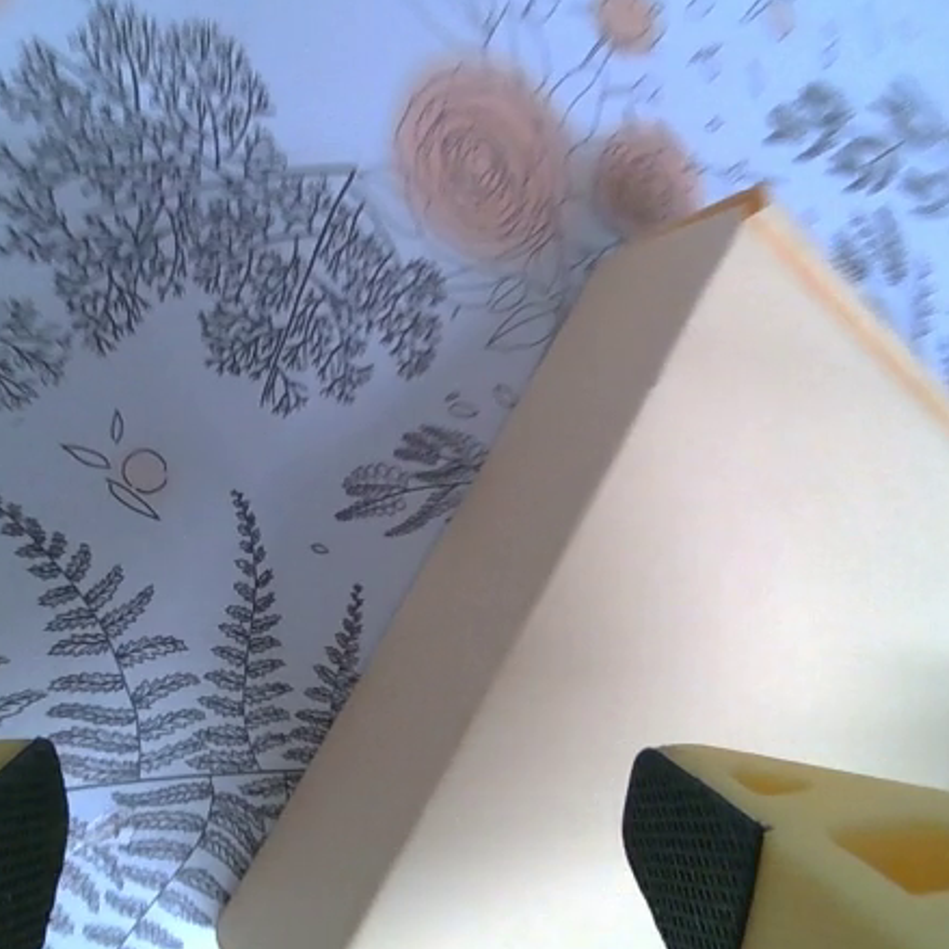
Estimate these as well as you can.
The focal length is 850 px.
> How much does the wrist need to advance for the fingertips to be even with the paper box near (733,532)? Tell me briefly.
Around 5 centimetres forward.
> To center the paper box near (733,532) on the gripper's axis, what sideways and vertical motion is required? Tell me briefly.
Roughly 6 centimetres to the right and 0 centimetres up.
